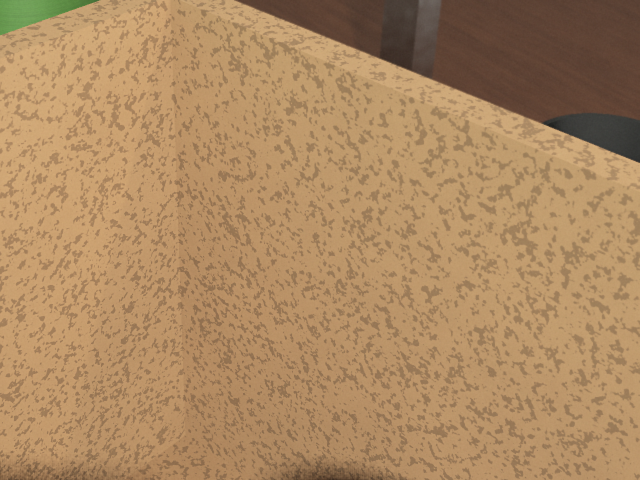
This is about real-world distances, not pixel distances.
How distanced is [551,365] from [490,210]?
0.174 ft

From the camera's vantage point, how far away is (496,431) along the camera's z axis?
36.4cm

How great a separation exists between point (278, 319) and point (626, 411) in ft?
0.477

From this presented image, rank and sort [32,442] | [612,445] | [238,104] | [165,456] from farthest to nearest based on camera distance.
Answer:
[165,456] > [32,442] > [238,104] > [612,445]

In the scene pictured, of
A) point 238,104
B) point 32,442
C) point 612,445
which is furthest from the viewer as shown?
point 32,442

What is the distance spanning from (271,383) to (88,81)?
14.7 cm

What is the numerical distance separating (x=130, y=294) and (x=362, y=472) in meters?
0.116

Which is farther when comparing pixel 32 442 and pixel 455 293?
pixel 32 442

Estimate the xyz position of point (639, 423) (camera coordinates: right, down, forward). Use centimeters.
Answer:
(9.5, 5.5, 32.2)

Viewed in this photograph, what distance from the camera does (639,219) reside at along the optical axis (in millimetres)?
292

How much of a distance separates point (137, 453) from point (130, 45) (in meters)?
0.194

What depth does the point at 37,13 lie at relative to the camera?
0.378 m

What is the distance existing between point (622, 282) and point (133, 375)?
22.7 cm

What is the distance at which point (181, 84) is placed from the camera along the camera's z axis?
0.397 meters

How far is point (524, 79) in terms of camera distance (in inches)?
91.21

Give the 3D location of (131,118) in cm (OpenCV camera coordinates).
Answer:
(-6.8, -4.4, 39.0)

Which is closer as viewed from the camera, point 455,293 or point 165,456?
point 455,293

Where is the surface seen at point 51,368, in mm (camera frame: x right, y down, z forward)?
(-103, 49, 412)

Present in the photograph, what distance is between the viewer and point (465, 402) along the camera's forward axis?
368 mm

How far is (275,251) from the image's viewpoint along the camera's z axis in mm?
402

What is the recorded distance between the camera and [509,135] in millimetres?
310

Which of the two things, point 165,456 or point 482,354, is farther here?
point 165,456

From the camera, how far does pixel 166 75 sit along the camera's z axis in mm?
395
